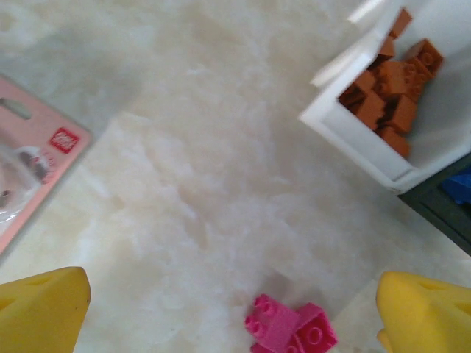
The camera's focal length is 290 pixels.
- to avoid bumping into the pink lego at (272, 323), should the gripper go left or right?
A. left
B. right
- A
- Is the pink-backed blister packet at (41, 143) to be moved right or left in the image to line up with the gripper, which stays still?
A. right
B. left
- A
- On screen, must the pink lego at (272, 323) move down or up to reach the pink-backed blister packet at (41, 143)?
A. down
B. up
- B
